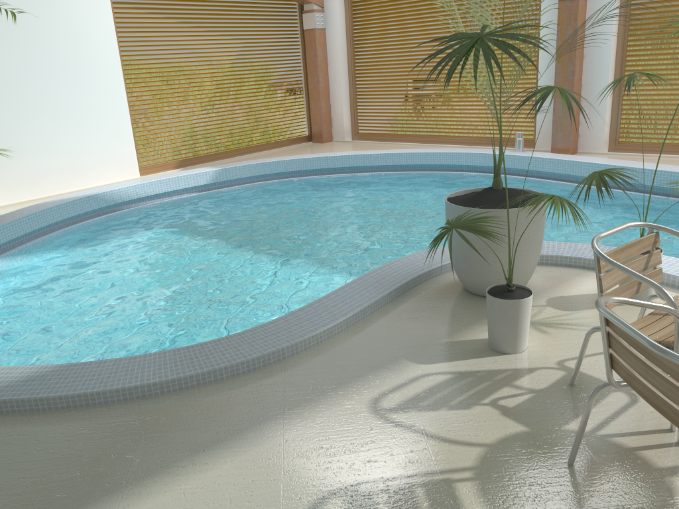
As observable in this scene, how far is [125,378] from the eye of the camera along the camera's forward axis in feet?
9.99

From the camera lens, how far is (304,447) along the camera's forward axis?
2.54 meters

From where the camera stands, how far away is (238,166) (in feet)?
31.0

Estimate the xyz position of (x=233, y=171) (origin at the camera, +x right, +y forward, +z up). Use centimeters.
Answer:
(-170, 943, 133)

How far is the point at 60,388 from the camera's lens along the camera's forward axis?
300 centimetres

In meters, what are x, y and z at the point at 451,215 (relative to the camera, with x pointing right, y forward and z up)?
(0.74, 3.85, 0.26)

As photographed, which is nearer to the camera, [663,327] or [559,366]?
[663,327]

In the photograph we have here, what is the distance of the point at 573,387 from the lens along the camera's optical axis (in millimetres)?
2853

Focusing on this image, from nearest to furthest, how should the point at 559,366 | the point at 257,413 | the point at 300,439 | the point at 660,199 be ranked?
the point at 300,439, the point at 257,413, the point at 559,366, the point at 660,199

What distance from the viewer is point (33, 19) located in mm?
7766

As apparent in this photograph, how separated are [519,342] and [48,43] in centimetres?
762

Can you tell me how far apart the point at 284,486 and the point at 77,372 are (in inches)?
58.2

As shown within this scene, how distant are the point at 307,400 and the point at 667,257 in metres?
2.95

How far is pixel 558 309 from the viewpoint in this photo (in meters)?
3.70

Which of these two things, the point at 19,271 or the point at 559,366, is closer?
the point at 559,366

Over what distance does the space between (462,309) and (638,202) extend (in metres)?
4.39

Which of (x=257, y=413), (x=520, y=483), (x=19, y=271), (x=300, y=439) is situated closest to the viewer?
(x=520, y=483)

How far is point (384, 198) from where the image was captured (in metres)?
8.08

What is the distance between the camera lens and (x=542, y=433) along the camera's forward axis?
8.28 feet

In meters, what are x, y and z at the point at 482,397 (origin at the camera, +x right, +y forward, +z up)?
(0.68, 2.81, -0.69)

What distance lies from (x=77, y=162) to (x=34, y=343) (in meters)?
4.89

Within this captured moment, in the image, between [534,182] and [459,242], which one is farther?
[534,182]

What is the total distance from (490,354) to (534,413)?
1.86 ft
